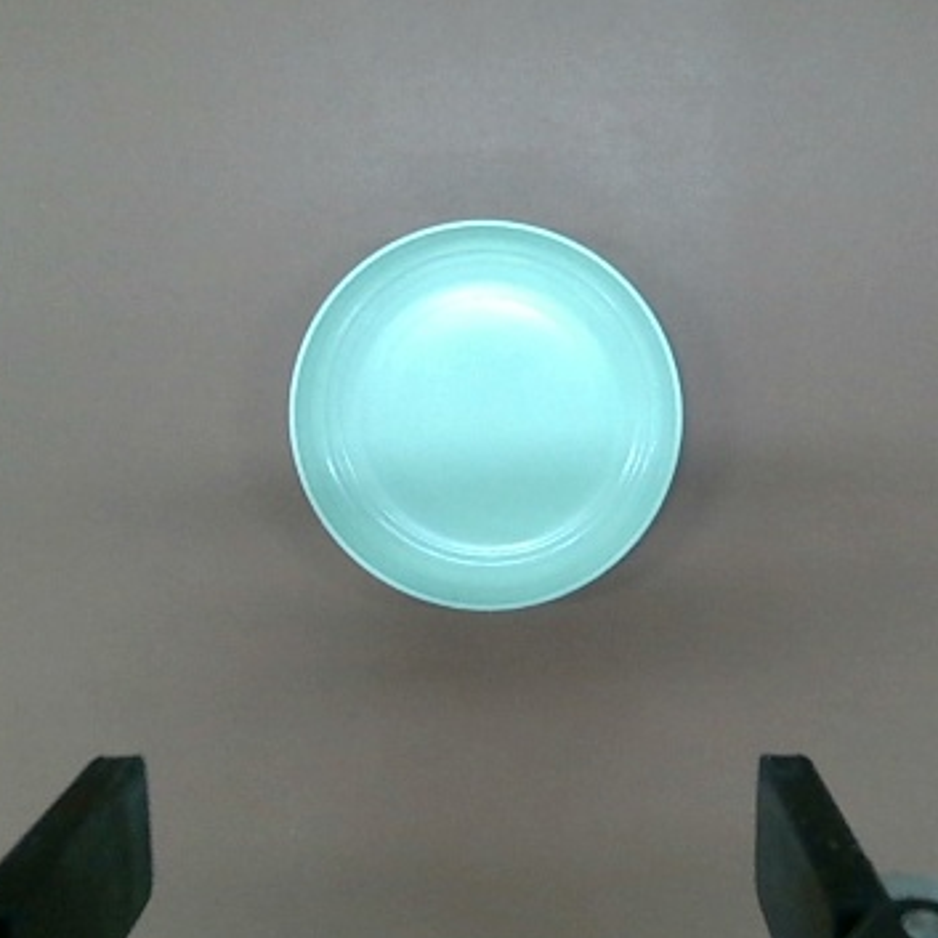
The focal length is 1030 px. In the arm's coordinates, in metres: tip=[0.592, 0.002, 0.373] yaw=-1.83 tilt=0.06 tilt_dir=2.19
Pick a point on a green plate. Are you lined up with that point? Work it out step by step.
Green plate: at (487, 405)
Going straight down, the gripper lands at: (529, 412)
Offset right in the image ≈ -0.022 m
Offset up in the image ≈ 0.004 m
Image right, in the arm's axes = (cos(yaw), sin(yaw)) = (cos(-1.83), sin(-1.83)) = (-0.256, -0.967)
Image up, in the arm's axes = (-sin(yaw), cos(yaw)) = (0.967, -0.256)
Move = offset right × image right + offset up × image up = -0.022 × (-0.256, -0.967) + 0.004 × (0.967, -0.256) = (0.009, 0.020) m
New position = tip + move = (0.592, 0.002) + (0.009, 0.020) = (0.601, 0.022) m
Distance to move = √(0.009² + 0.020²) = 0.022 m
Lined up (within 0.02 m)? 0.022 ≥ 0.02, so no
